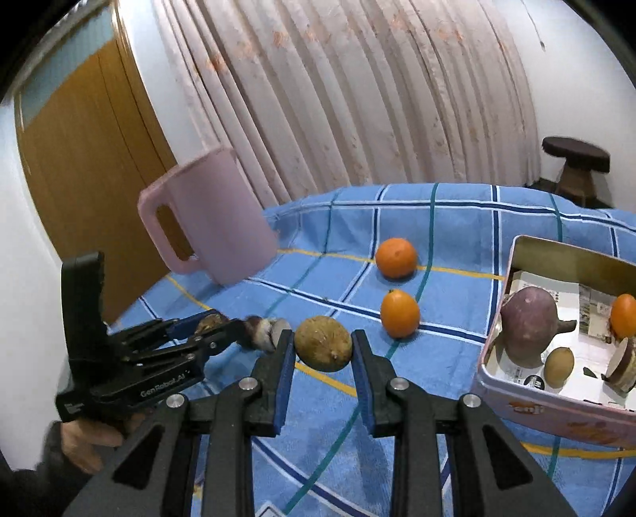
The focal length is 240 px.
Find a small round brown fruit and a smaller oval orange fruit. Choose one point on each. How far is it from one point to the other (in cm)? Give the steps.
Small round brown fruit: pixel (323, 345), depth ~ 10.3 cm
Smaller oval orange fruit: pixel (398, 309), depth ~ 18.7 cm
Offset in the image plane ~ 6.1 cm
Depth offset = 18.7 - 10.3 = 8.4 cm
Straight-line distance = sqrt(offset in the image plane**2 + depth offset**2) = sqrt(6.1**2 + 8.4**2) = 10.4 cm
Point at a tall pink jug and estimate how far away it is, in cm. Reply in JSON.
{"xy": [217, 212], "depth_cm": 33.4}
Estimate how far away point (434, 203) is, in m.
0.26
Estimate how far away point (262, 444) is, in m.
0.16
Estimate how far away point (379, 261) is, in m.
0.26
